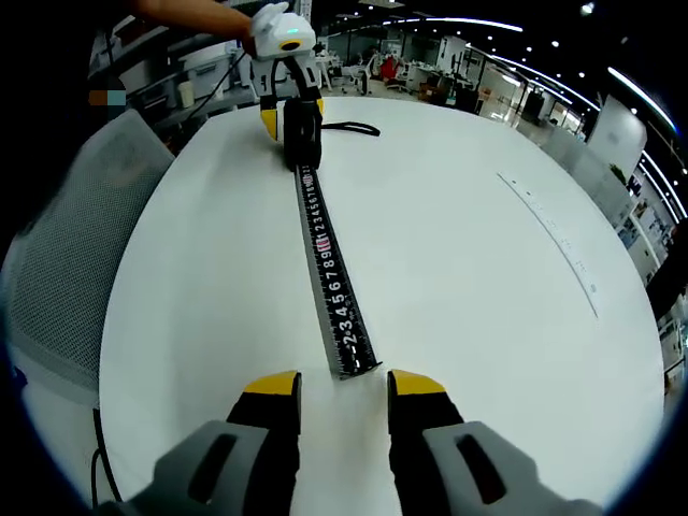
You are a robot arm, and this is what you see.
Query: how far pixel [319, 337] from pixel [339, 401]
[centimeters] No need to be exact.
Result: 5
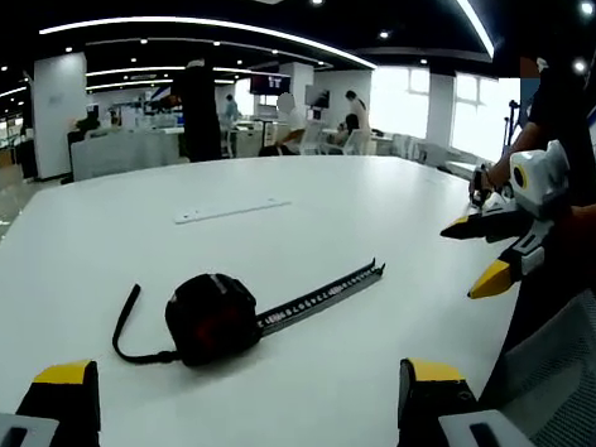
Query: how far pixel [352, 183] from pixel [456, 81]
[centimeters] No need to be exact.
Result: 521
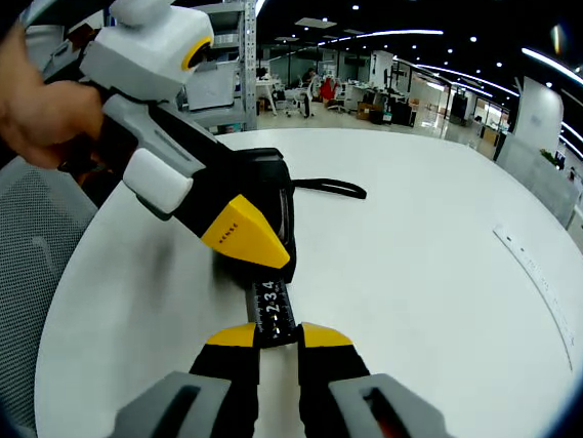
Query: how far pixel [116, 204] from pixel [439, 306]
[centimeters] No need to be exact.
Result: 40
